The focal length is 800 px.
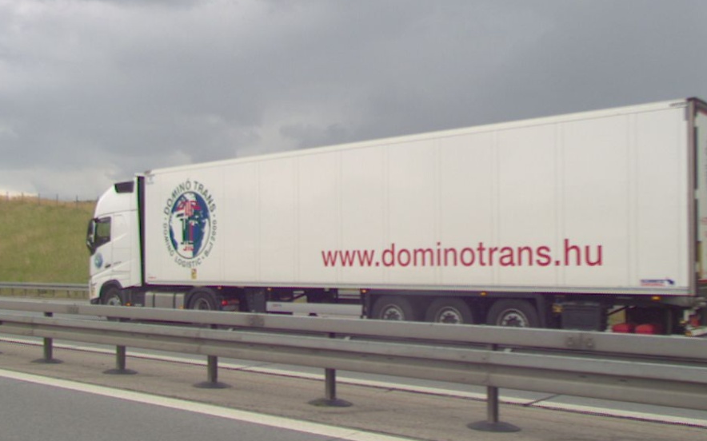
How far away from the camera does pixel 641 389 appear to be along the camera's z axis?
6.15 metres

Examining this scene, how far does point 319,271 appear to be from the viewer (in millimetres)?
16633

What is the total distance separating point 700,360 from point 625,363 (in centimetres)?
67

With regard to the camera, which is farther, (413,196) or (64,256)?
(64,256)

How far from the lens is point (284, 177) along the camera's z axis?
17299mm

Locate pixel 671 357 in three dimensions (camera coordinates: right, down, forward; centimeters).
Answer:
(256, 107, 648)

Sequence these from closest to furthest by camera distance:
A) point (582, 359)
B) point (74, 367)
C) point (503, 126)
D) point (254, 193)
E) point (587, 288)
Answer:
point (582, 359) < point (74, 367) < point (587, 288) < point (503, 126) < point (254, 193)

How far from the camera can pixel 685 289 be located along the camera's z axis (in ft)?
39.3

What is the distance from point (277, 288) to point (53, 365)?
6.07 m

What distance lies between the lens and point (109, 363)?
1304 cm

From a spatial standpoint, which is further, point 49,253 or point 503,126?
point 49,253

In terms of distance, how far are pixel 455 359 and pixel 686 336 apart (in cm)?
199

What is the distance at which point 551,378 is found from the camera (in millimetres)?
6694

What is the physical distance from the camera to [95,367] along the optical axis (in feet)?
40.4

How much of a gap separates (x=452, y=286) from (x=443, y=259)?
1.69 ft

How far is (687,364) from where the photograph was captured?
21.8ft

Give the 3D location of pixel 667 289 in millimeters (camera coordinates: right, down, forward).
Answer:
(4720, 1013, 12139)

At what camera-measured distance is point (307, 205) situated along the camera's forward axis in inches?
662

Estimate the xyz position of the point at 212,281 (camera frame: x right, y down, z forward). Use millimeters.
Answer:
(-3337, 1397, 18676)

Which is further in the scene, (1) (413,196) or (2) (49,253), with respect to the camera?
(2) (49,253)

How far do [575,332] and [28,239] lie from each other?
181 ft

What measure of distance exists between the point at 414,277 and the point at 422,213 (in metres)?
1.17

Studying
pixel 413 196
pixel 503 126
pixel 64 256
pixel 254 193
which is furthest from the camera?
pixel 64 256
